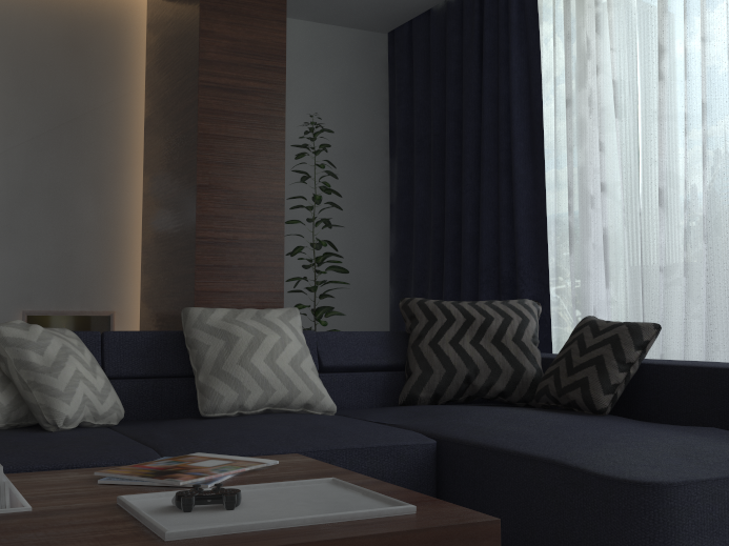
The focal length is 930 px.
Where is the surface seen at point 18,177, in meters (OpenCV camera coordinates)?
(-1.92, -0.53, 5.17)

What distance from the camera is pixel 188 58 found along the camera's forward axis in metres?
4.61

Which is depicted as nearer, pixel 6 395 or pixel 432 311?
pixel 6 395

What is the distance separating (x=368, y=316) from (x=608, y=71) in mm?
2333

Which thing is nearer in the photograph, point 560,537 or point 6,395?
point 560,537

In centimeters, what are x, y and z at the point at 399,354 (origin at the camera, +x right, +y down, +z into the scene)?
(14, 33, 380)

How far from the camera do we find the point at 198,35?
4.47 metres

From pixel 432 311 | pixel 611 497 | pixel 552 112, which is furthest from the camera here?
pixel 552 112

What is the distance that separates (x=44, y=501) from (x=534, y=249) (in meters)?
3.50

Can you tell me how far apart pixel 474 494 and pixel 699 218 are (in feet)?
6.12

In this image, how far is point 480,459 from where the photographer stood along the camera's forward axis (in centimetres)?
265

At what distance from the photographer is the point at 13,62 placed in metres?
5.18

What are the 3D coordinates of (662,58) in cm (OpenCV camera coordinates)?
(129, -93, 399)

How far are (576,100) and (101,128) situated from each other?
271 cm

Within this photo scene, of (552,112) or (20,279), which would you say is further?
(20,279)

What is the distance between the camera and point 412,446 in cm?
274

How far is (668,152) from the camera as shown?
398 cm

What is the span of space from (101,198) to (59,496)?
12.9 feet

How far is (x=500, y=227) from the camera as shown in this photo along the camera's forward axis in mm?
4976

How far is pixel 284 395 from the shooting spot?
127 inches

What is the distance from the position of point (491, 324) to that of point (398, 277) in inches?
90.0

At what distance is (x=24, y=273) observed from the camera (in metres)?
5.16

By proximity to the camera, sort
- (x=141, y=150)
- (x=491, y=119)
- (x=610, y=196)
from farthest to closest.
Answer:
(x=141, y=150), (x=491, y=119), (x=610, y=196)
